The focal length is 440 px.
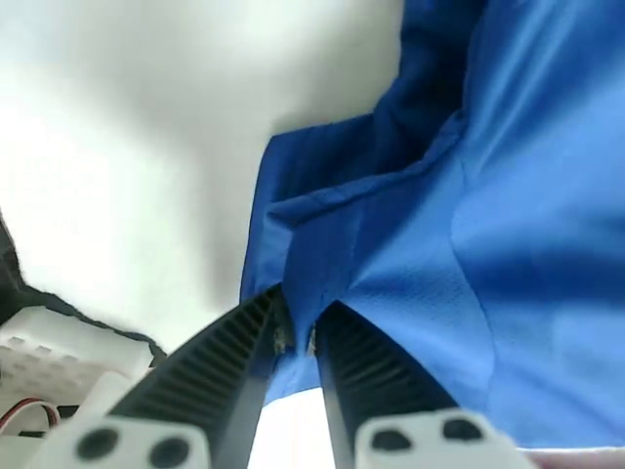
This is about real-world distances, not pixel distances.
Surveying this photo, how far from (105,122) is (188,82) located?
33mm

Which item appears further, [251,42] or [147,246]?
[147,246]

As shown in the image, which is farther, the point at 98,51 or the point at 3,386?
the point at 3,386

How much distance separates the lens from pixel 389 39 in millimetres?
131

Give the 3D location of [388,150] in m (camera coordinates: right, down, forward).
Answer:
(0.021, -0.026, 0.136)

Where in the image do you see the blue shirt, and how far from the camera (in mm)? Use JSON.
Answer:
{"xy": [519, 243], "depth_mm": 154}

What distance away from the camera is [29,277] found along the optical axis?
6.99 inches

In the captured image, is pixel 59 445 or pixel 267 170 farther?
pixel 267 170

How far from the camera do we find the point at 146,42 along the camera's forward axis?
0.135 m

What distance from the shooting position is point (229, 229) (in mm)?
163

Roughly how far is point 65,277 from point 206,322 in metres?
0.058

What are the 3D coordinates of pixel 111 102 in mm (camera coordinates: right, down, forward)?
(-68, -43, 145)

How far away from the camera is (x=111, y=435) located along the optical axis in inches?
2.87

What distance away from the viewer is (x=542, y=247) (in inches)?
6.13

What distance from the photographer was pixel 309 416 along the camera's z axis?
208 mm

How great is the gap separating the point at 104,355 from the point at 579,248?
0.186m

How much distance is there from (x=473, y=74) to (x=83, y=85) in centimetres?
12.1

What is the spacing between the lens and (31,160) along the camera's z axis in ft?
0.509
